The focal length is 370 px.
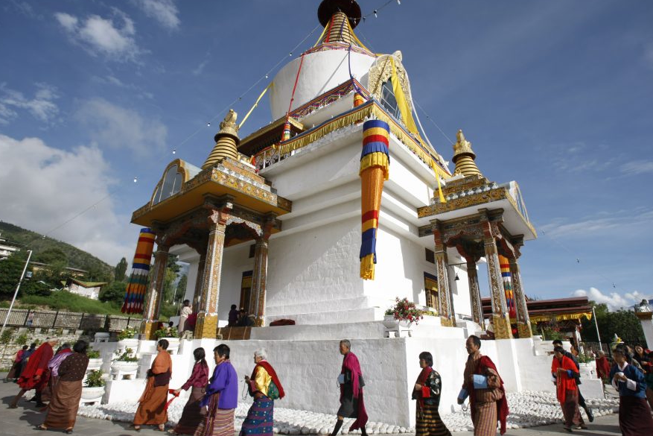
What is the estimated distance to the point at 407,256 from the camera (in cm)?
1343

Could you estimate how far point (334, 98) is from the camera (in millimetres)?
15622

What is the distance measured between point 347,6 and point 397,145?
17321mm

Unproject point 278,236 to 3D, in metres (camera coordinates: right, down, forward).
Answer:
(-1.78, 0.69, 14.10)

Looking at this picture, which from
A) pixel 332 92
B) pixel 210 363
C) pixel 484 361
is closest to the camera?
pixel 484 361

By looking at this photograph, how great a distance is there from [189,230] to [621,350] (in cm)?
1259

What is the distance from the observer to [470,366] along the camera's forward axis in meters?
4.47

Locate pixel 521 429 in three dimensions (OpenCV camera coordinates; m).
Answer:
(3.39, 3.66, 6.25)

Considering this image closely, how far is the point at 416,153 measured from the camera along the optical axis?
13.1m

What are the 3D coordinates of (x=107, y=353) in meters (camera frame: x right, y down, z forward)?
(-6.25, 3.87, 11.02)

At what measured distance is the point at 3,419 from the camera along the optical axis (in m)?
7.33

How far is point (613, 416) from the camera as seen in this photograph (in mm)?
7374

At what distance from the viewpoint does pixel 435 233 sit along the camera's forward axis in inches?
512

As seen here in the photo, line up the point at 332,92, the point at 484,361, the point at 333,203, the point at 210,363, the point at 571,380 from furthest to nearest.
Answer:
the point at 332,92 > the point at 333,203 > the point at 210,363 > the point at 571,380 > the point at 484,361

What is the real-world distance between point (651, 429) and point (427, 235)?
9012 mm

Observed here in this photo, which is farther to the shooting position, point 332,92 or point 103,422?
point 332,92

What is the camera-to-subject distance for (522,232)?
13.6m

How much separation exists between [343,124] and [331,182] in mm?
2137

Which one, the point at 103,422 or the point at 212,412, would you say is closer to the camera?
the point at 212,412

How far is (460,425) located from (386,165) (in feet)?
21.7

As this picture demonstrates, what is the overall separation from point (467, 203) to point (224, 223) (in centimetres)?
794

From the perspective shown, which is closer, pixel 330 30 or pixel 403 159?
pixel 403 159

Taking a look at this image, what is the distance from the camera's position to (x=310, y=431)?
6.20 metres
